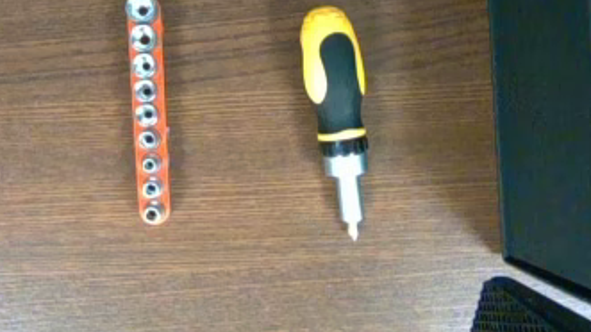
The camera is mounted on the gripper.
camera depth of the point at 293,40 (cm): 31
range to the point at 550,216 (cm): 29
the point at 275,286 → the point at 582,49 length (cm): 18
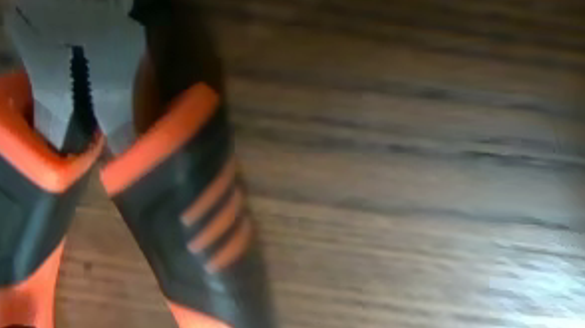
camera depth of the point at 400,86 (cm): 9
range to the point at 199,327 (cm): 10
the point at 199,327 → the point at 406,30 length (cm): 5
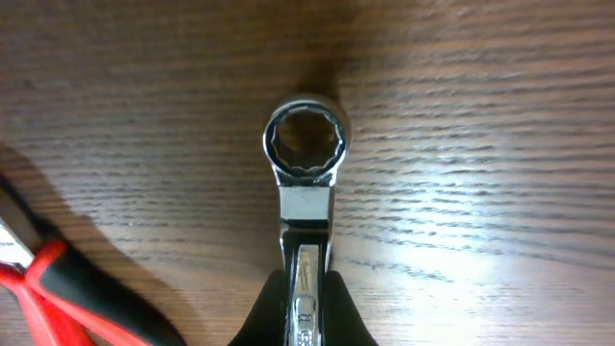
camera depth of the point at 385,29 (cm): 6
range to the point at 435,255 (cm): 9
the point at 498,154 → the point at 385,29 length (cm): 4
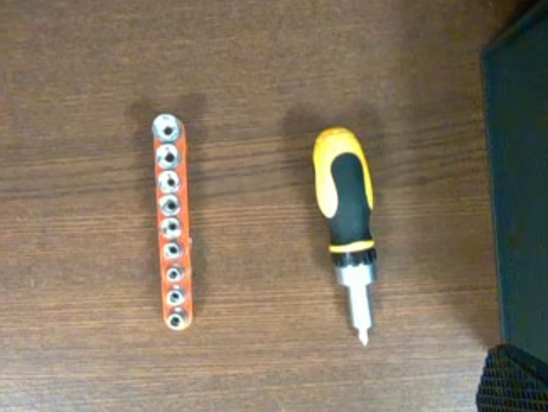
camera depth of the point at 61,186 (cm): 32
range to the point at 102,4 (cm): 32
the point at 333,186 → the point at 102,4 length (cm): 18
